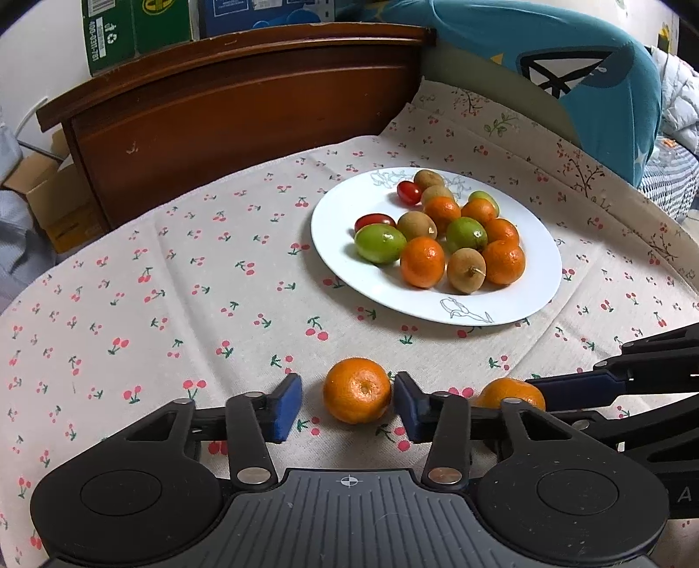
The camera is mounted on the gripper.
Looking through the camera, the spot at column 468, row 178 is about 0.306 metres away.
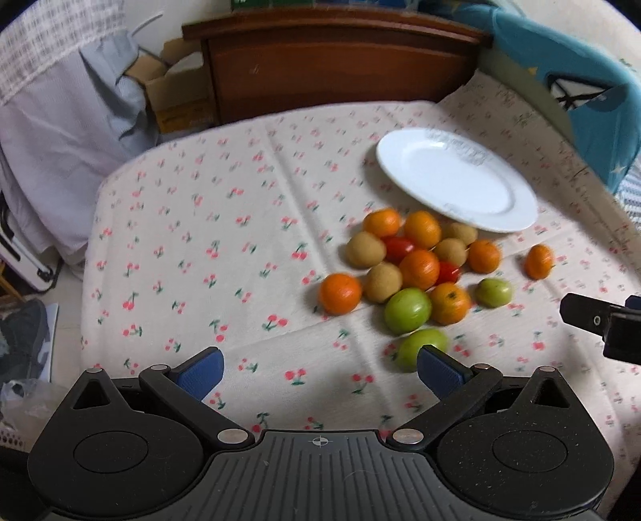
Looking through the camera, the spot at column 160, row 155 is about 0.333 metres away.
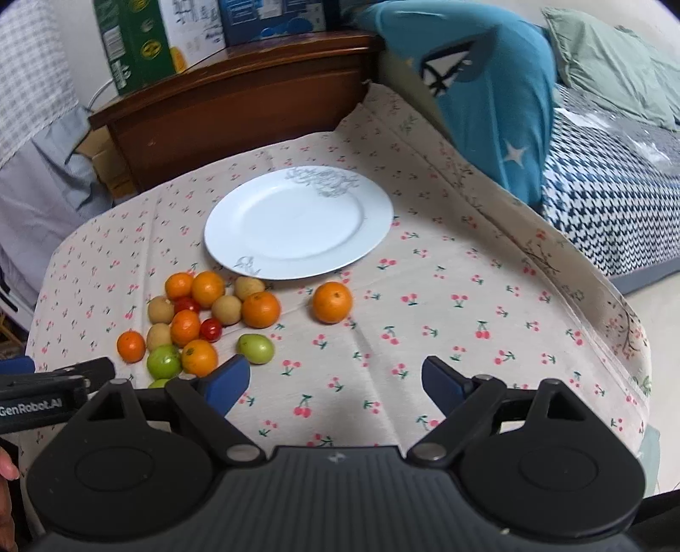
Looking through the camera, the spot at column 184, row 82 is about 0.358 metres away.
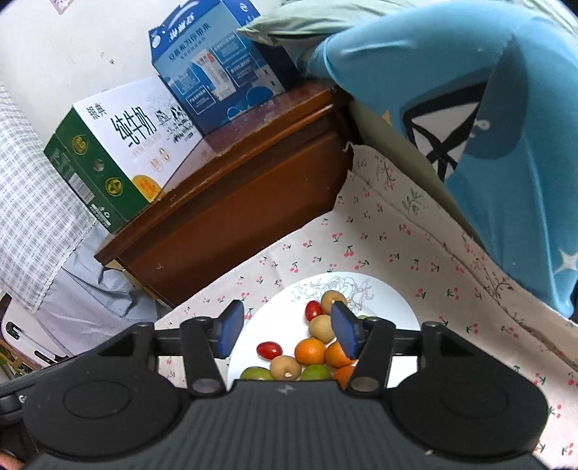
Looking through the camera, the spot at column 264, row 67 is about 0.428 metres away.
